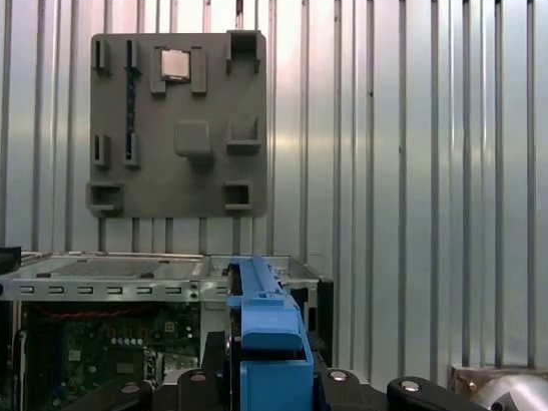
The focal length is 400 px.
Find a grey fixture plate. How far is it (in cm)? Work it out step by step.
Pixel: (178, 100)
Edge pixels: (176, 34), (177, 216)
Size in the image = sqrt((177 - 176)^2 + (216 - 34)^2) = 182 px
Physical size ≈ 21.5 cm
Distance = focal length * physical size / size in the image = 400 * 21.5 / 182 = 47.3 cm
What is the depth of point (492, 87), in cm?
48.3
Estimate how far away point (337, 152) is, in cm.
48.1
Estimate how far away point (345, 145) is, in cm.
47.8
